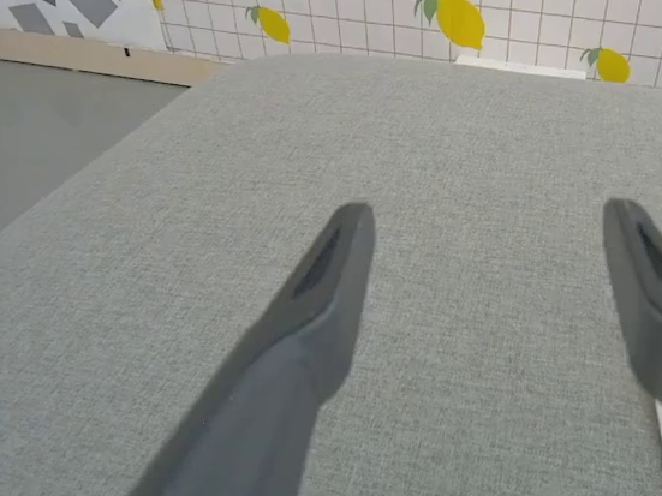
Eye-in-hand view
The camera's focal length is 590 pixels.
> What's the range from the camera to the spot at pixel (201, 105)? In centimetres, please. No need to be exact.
45 centimetres.
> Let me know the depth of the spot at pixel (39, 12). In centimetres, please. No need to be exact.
125 centimetres.
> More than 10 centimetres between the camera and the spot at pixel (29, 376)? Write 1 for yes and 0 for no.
1
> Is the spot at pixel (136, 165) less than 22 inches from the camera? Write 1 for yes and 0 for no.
1
